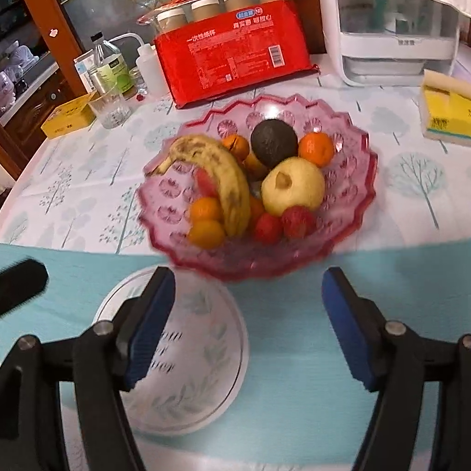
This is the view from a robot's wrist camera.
1. From the camera's viewpoint, would 'go left of the orange fruit @ (315,147)' be a good hint for finding the yellow tissue pack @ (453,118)?
No.
2. If the photo were rotated 180 degrees, which side of the yellow tissue pack would the orange fruit @ (315,147) be on, left or right?
Right.
